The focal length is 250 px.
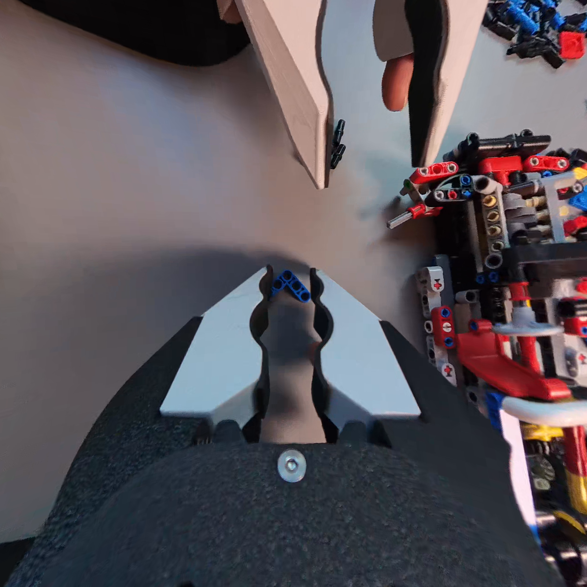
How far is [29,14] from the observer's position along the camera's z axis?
0.538ft

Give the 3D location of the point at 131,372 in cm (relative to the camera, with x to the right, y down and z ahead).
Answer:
(-9.7, 4.7, 14.7)

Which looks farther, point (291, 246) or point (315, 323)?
point (291, 246)

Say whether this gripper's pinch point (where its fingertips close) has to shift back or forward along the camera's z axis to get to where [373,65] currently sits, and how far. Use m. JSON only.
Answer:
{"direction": "forward", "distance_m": 0.018}

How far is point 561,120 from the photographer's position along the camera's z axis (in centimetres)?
17.3

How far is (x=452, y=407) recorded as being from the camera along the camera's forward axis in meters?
0.064

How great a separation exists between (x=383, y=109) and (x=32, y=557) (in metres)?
0.237

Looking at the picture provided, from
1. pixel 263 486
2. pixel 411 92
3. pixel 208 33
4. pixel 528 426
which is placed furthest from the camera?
pixel 208 33

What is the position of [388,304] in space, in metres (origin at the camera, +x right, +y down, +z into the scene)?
(0.060, 0.007, 0.157)

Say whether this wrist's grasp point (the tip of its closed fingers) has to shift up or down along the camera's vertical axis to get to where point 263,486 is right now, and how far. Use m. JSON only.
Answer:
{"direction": "down", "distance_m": 0.051}

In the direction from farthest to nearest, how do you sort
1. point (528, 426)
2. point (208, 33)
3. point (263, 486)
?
point (208, 33), point (528, 426), point (263, 486)

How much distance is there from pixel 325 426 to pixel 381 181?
0.526 ft

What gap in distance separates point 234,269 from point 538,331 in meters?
0.150

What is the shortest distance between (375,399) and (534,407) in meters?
0.080

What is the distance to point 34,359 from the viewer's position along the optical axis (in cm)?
14.5

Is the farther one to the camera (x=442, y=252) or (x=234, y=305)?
(x=442, y=252)

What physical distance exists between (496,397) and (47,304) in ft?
0.806

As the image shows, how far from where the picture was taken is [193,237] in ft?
0.512

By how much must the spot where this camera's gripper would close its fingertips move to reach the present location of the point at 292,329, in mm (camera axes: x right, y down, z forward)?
(-1, 37, 1)

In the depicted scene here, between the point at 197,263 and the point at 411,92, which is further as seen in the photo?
the point at 197,263

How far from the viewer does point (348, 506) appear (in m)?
0.044

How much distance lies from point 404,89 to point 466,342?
5.07 inches

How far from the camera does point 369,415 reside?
0.206ft

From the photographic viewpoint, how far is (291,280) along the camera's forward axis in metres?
0.149

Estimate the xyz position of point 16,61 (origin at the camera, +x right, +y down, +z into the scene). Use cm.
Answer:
(-18.1, -15.1, 16.1)

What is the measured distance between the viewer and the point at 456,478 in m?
0.051

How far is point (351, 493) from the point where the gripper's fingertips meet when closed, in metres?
0.119
